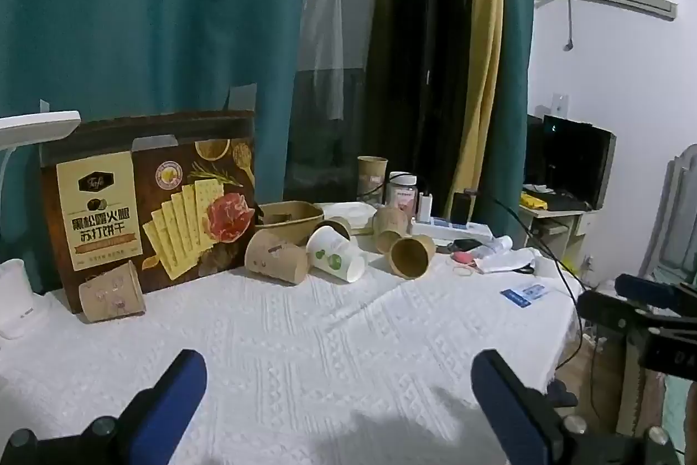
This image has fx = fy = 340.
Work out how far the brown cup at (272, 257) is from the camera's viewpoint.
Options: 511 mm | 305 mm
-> 511 mm
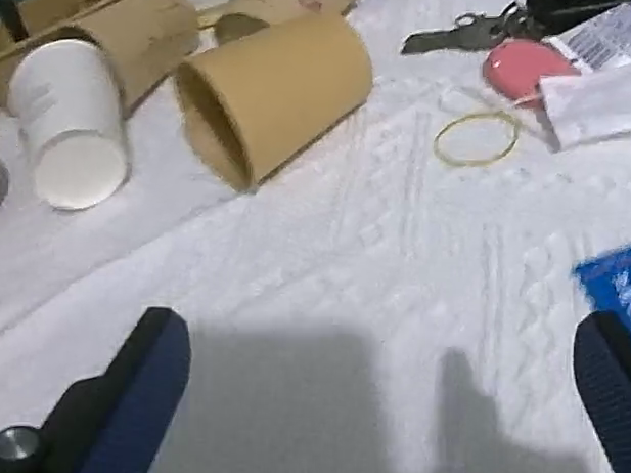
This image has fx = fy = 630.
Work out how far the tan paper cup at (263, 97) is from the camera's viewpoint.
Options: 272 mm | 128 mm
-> 272 mm
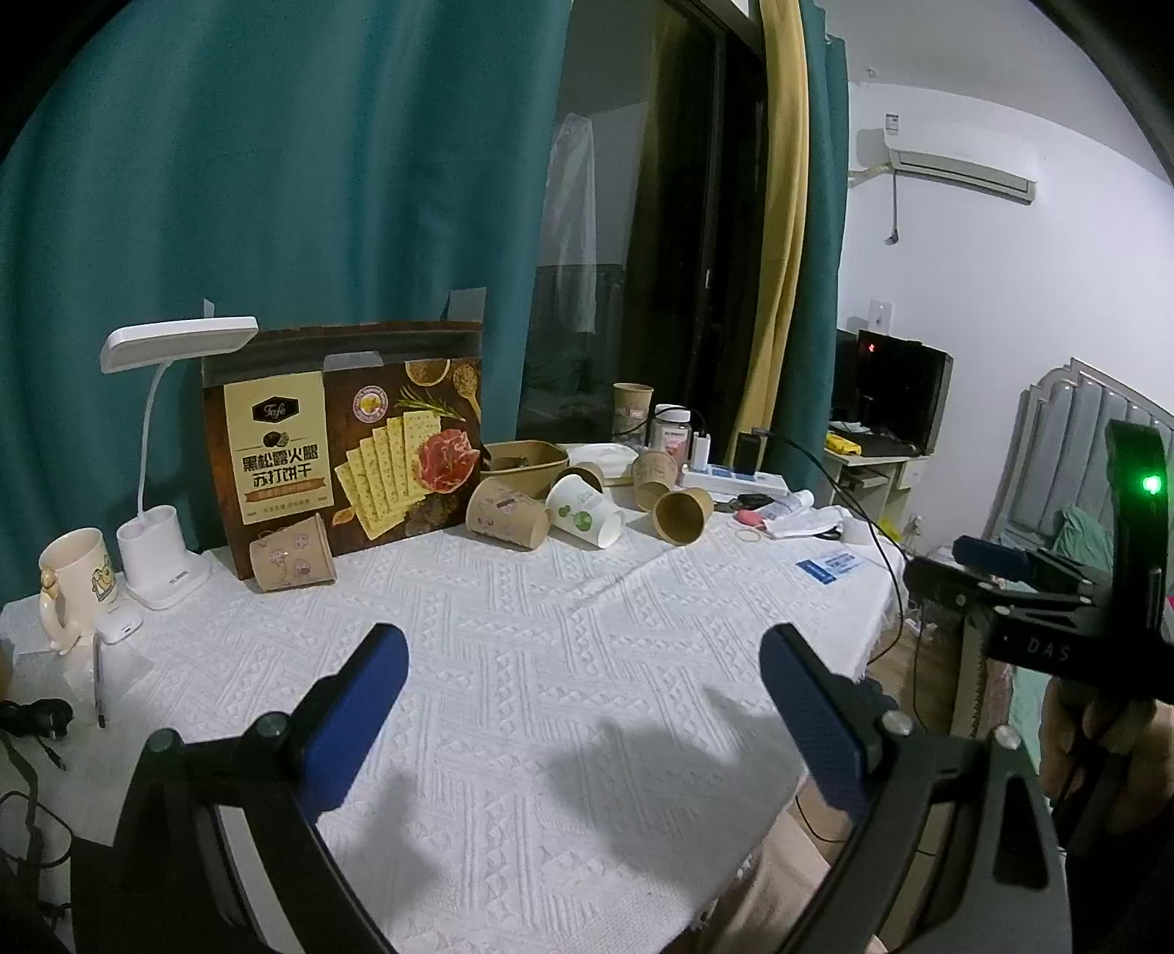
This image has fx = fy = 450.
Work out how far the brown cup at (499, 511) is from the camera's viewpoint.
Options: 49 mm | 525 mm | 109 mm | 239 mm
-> 525 mm
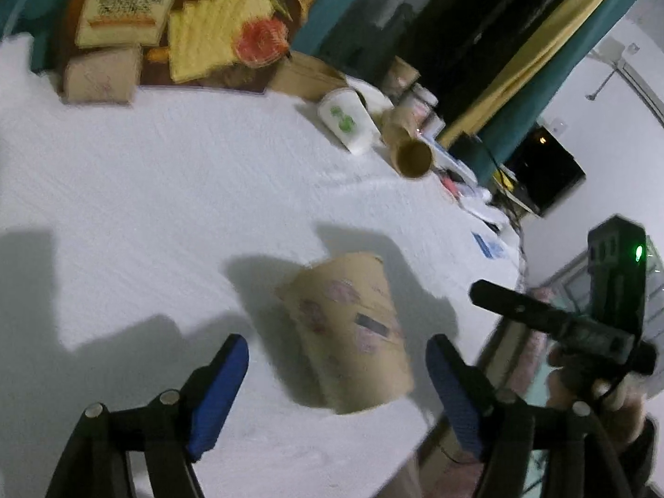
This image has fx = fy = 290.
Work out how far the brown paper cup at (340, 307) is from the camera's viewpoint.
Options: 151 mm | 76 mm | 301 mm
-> 151 mm
